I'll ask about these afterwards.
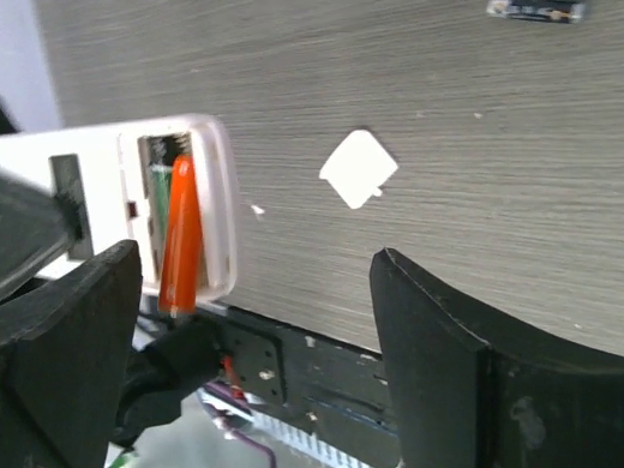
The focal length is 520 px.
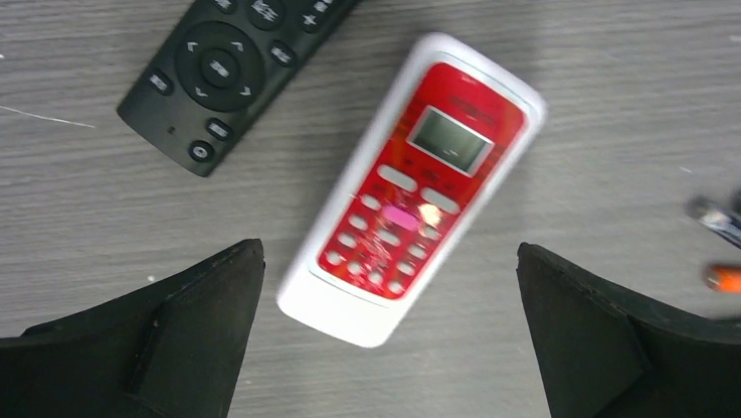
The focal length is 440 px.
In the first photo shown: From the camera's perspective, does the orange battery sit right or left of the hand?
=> left
